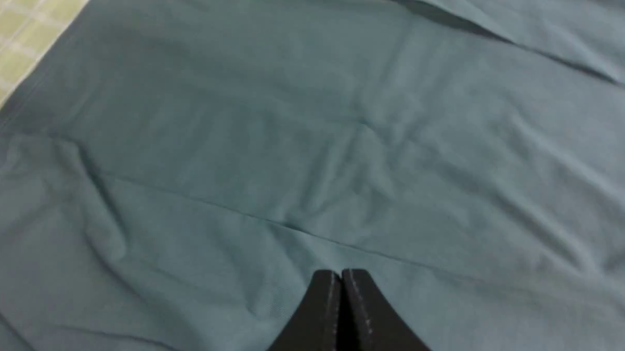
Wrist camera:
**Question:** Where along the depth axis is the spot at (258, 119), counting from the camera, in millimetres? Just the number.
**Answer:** 359

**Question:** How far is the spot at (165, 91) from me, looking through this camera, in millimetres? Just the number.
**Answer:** 398

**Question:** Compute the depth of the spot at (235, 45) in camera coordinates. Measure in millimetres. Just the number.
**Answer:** 400

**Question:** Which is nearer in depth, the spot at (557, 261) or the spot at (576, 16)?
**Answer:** spot at (557, 261)

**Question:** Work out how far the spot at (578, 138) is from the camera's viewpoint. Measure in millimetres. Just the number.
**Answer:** 294

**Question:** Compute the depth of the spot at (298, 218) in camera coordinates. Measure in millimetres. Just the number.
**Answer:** 313

